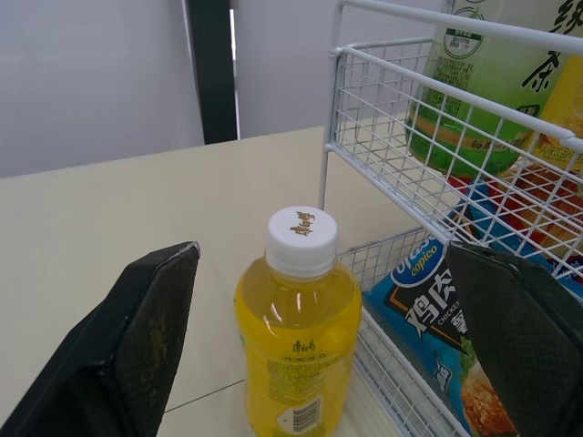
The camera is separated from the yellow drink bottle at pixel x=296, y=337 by 15.5 centimeters.
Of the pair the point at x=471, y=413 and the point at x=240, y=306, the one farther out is the point at x=471, y=413.
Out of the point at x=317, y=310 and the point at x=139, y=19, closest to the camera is the point at x=317, y=310.
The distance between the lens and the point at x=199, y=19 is 57.9 centimeters.
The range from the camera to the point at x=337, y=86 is 19.2 centimeters.
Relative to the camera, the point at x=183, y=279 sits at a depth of 8.7 centimeters.
